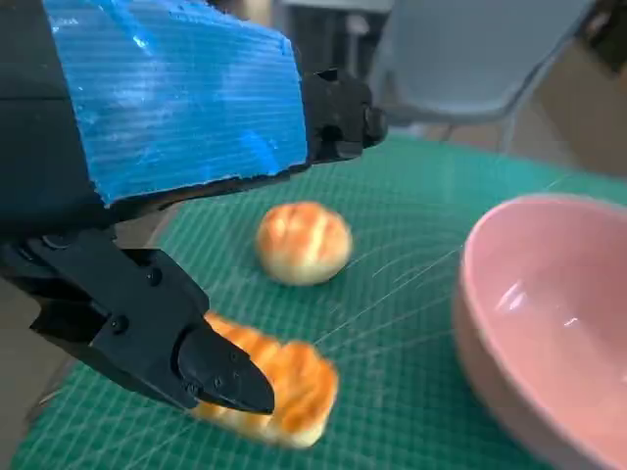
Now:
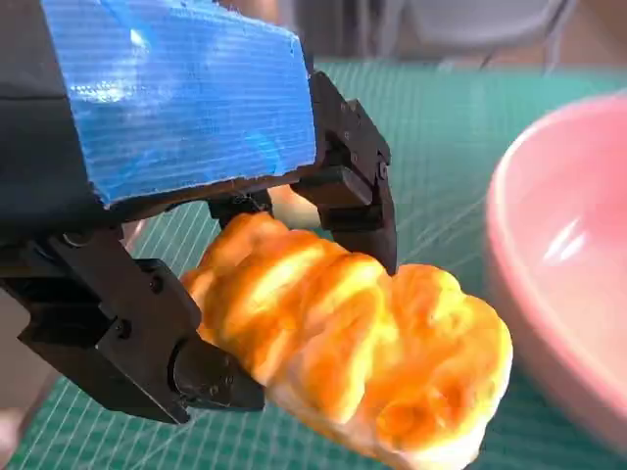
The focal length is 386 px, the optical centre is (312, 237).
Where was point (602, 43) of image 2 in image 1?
[558, 115]
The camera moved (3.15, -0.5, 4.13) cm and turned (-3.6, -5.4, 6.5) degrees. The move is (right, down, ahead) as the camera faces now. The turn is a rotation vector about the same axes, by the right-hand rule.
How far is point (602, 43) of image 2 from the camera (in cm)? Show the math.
Same point in image 1: (558, 115)
Lens distortion: small
With the camera's turn undone = (558, 115) rotated by (3.6, 5.4, -6.5) degrees = (601, 46)
Parallax in y = 46 - 43 = 3 px, too small to triangulate
Estimated depth ~ 169.5 cm
